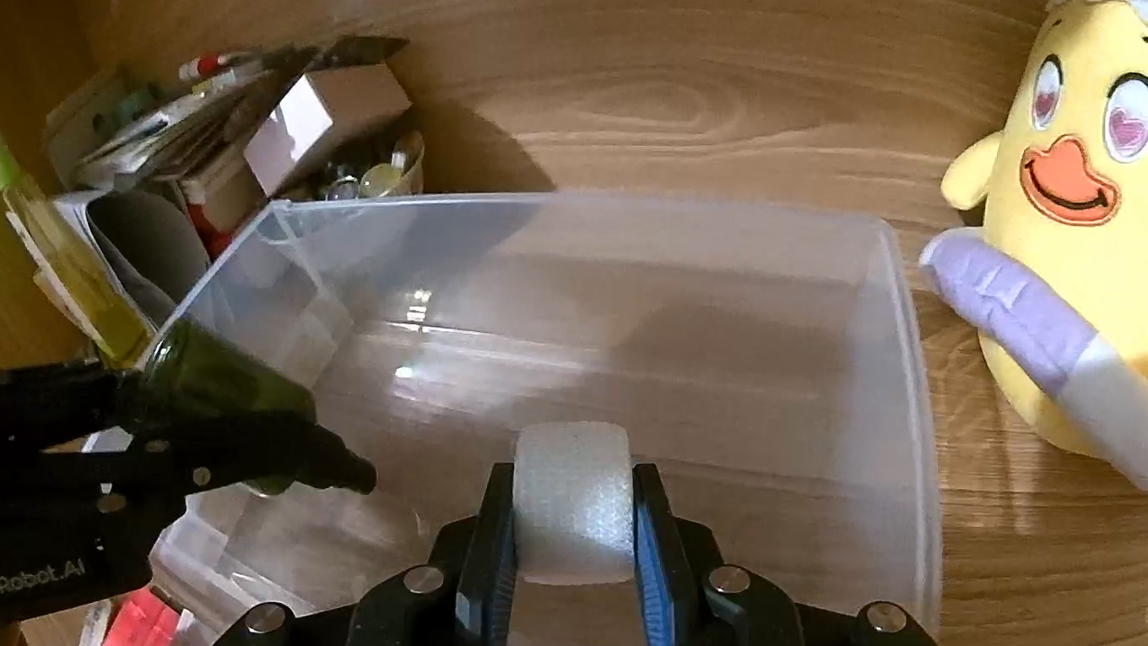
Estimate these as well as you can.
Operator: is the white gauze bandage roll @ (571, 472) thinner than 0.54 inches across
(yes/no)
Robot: No
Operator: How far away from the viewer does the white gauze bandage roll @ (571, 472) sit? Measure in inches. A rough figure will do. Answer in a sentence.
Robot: The white gauze bandage roll @ (571, 472) appears at a camera distance of 4 inches.
